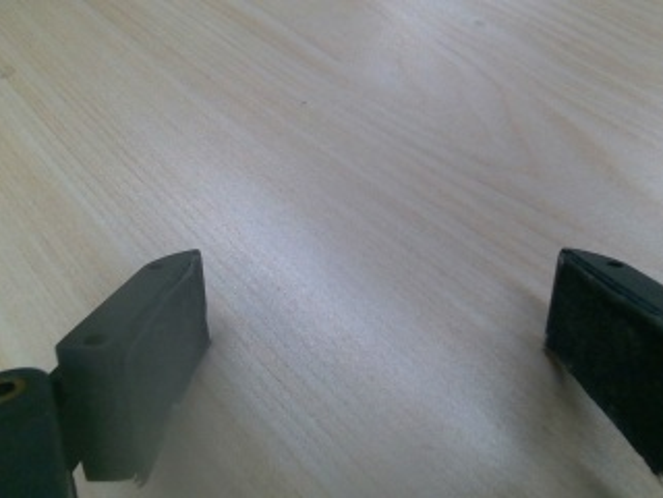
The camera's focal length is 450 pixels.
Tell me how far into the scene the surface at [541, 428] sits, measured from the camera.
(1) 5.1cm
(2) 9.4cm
2
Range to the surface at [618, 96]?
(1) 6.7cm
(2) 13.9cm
2
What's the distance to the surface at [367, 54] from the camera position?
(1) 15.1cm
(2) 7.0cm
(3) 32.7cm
1
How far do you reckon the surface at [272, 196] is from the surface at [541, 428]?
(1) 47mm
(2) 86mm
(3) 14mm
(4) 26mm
2
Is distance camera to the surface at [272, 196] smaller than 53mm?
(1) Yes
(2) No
2
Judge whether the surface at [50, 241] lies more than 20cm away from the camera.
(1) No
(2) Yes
1
